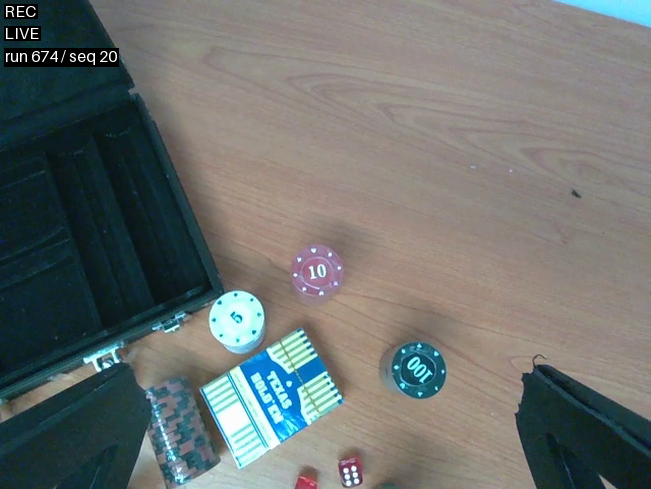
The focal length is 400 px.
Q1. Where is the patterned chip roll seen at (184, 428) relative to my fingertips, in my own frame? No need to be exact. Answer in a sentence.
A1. The hand-frame displacement from the fingertips to the patterned chip roll seen at (184, 428) is 4in left, 7in down and 5in forward.

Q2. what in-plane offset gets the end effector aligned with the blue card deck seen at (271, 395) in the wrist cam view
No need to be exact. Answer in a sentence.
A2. For a straight-on approach to the blue card deck seen at (271, 395), shift the end effector 2in left and 6in down.

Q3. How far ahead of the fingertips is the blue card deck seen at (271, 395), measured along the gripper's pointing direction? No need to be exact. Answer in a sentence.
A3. In the pointing direction, the distance still to close between the jaws and the blue card deck seen at (271, 395) is 6in.

